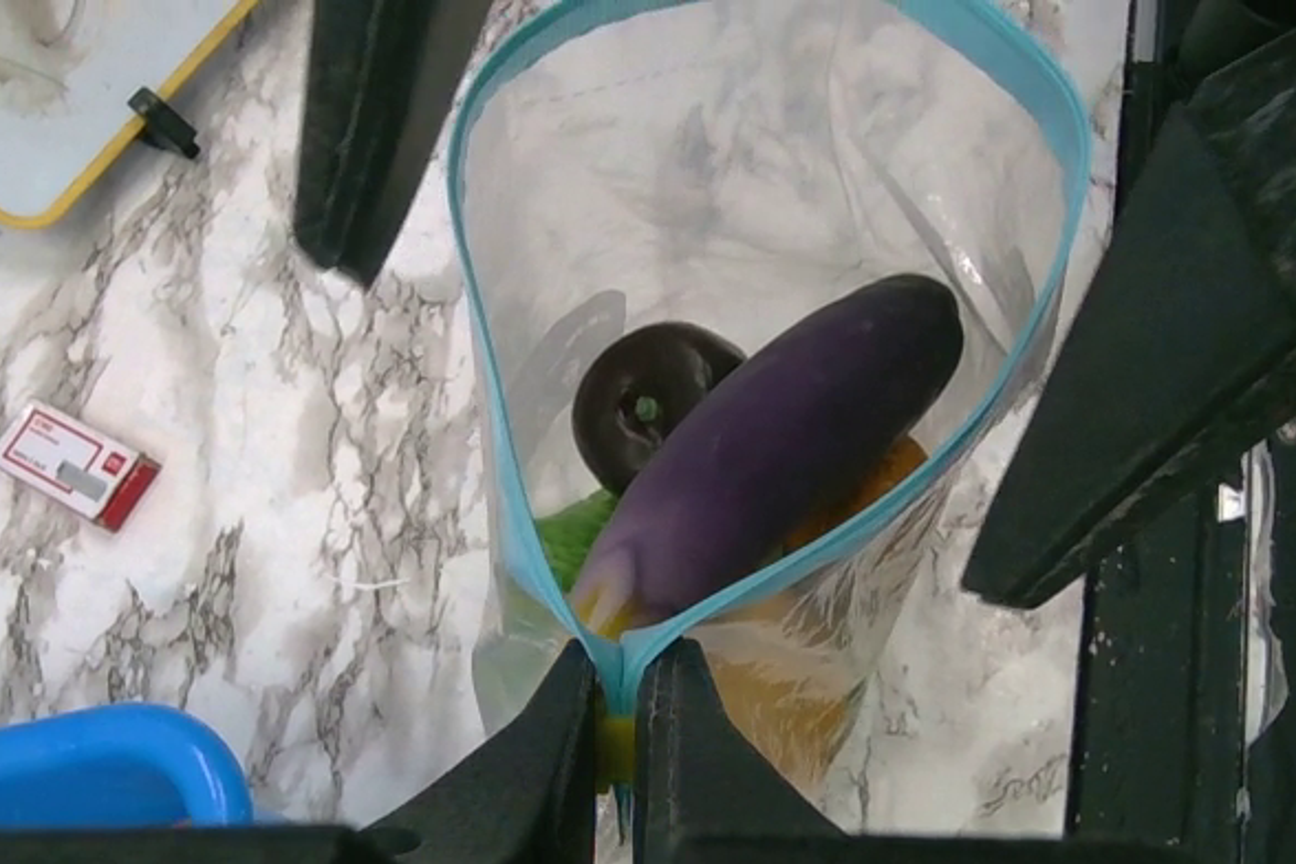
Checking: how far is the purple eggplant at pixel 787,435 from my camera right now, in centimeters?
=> 22.3
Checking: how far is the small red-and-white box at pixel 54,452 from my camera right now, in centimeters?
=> 44.2
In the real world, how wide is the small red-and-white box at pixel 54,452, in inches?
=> 1.4
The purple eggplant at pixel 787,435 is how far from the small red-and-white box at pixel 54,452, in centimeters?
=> 38.6
